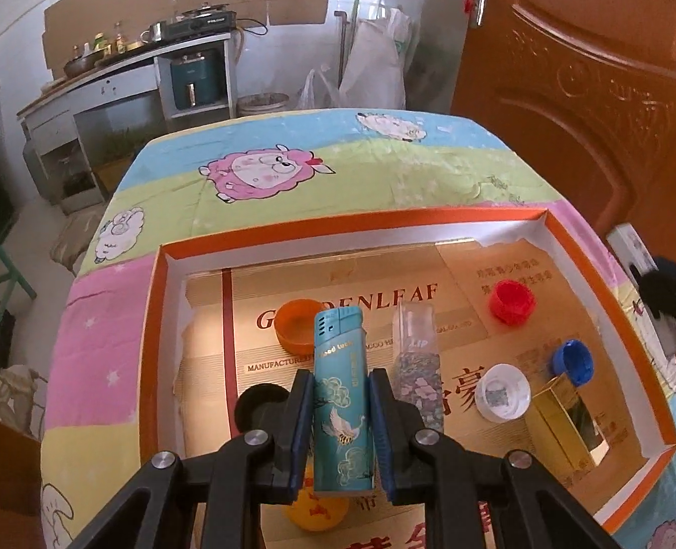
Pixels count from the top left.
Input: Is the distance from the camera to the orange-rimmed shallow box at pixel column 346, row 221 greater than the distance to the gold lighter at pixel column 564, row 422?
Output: yes
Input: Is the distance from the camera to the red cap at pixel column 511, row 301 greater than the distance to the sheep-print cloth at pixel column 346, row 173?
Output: no
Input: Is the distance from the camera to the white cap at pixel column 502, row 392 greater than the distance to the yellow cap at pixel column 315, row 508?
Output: yes
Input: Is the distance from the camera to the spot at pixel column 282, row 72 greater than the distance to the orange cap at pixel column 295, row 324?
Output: yes
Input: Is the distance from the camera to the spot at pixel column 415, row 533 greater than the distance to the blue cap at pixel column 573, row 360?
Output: no
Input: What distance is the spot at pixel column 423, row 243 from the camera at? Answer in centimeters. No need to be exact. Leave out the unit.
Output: 22
